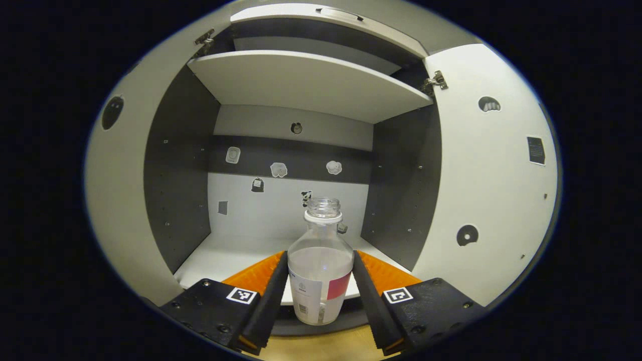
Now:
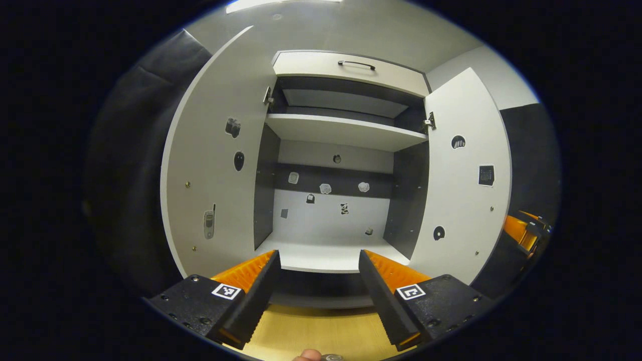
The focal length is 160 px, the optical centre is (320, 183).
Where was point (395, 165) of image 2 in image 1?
[375, 140]
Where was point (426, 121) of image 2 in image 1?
[430, 80]
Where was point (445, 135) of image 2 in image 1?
[465, 96]
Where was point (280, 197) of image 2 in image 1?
[215, 184]
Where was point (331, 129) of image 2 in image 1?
[291, 74]
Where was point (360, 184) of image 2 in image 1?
[329, 164]
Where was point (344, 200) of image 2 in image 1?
[306, 187]
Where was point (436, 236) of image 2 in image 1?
[462, 240]
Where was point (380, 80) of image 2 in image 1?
[371, 29]
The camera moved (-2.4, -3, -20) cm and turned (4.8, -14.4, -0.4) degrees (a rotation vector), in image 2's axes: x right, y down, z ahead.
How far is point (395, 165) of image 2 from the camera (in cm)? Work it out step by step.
Match in image 1: (375, 140)
Lens distortion: too large to triangulate
Estimated depth: about 63.5 cm
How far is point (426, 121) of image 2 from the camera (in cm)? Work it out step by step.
Match in image 1: (430, 80)
Lens distortion: too large to triangulate
Estimated depth: about 37.4 cm
